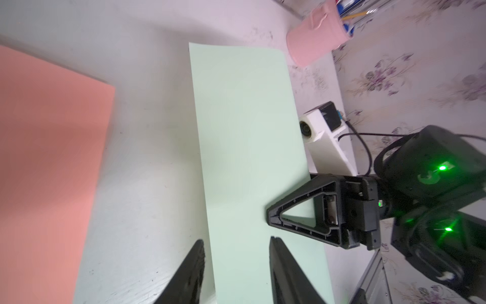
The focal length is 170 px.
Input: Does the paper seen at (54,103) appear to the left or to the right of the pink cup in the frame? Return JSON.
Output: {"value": "left"}
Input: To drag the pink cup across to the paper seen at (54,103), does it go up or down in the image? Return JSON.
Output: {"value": "down"}
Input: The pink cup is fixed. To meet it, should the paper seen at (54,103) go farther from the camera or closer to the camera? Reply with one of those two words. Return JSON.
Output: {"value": "farther"}
